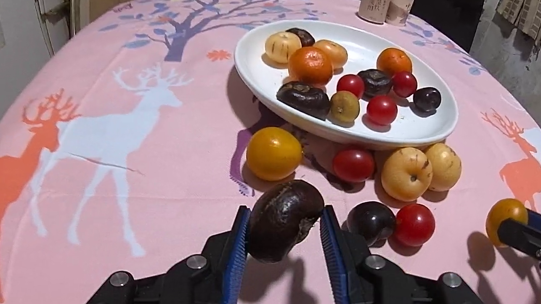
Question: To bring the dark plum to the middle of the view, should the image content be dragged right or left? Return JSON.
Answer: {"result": "left"}

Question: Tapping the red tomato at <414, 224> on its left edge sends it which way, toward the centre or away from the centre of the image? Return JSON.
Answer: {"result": "away from the centre"}

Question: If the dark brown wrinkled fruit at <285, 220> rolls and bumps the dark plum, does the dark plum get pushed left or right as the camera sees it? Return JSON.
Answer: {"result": "right"}

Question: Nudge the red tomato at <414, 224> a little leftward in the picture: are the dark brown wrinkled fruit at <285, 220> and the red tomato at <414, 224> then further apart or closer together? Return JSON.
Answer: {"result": "closer together"}

